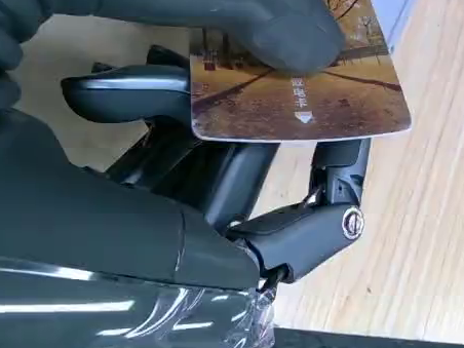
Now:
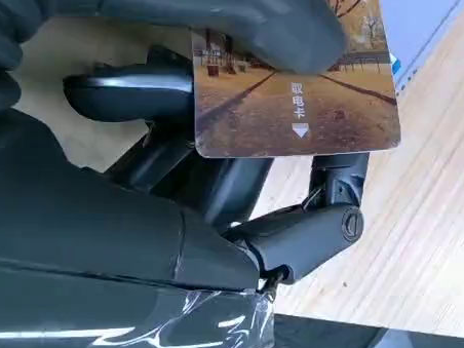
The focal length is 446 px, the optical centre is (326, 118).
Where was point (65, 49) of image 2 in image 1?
[74, 68]
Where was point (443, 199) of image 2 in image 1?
[443, 188]
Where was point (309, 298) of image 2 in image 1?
[337, 307]
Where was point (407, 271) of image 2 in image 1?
[426, 271]
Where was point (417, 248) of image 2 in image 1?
[430, 244]
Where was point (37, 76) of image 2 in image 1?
[49, 95]
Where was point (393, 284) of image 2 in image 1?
[416, 288]
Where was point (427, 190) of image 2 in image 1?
[425, 180]
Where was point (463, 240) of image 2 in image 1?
out of view
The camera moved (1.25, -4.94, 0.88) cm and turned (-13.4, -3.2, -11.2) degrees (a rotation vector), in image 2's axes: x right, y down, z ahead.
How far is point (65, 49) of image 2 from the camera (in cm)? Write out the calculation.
Match in image 1: (74, 68)
Lens distortion: small
With the camera's turn undone = (74, 68) rotated by (13.4, 3.2, 11.2) degrees = (115, -88)
Shift in y = -88 - 49 = -137 px
Pixels from centre = -88 - 118 = -206 px
Depth = (focal length · move down - pixels from centre · move ahead) / shift = (446 · (-4.94) - (-206) · 0.88) / (-137) = (-2203.24 - (-181.28)) / (-137) = -2021.96 / (-137) = 14.8 cm
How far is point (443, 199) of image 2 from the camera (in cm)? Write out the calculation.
Match in image 1: (443, 188)
Lens distortion: small
With the camera's turn undone = (443, 188) rotated by (13.4, 3.2, 11.2) degrees = (462, 108)
Shift in y = 108 - 199 = -91 px
Pixels from centre = 108 - 118 = -10 px
Depth = (focal length · move down - pixels from centre · move ahead) / shift = (446 · (-4.94) - (-10) · 0.88) / (-91) = (-2203.24 - (-8.8)) / (-91) = -2194.44 / (-91) = 24.1 cm
